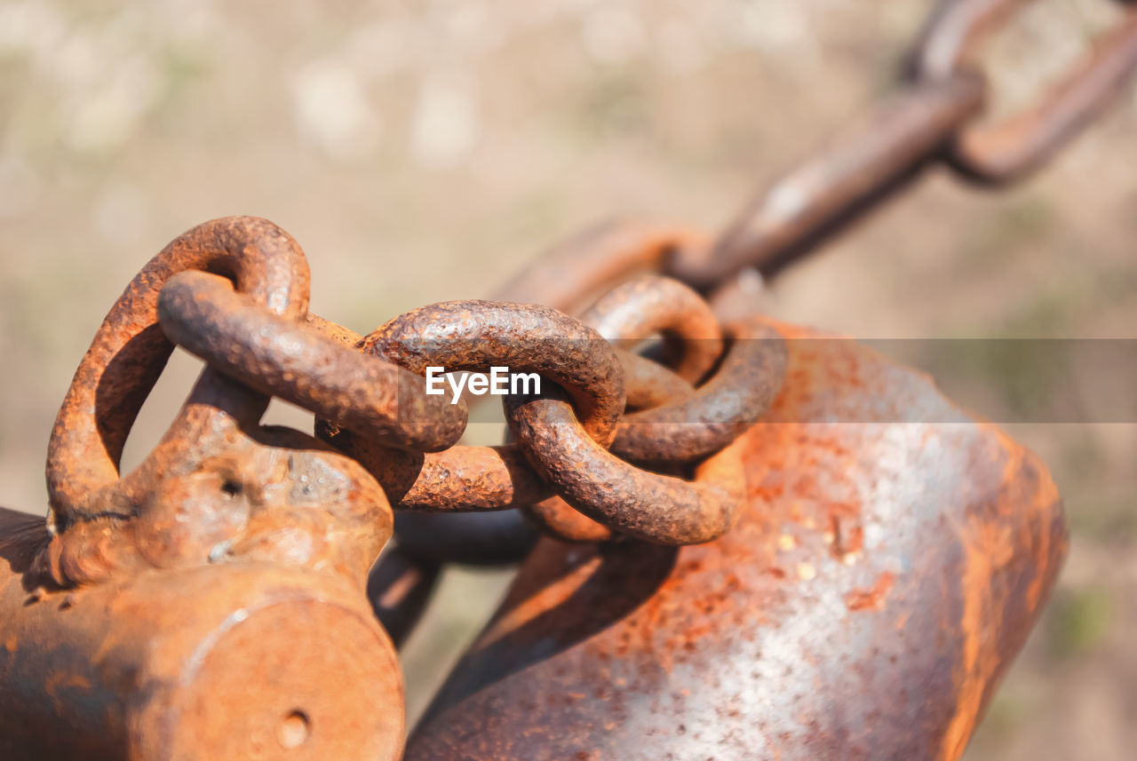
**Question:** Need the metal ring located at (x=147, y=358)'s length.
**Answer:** Roughly 2.4 inches.

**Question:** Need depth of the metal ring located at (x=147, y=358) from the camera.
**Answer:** Approximately 8.9 inches.

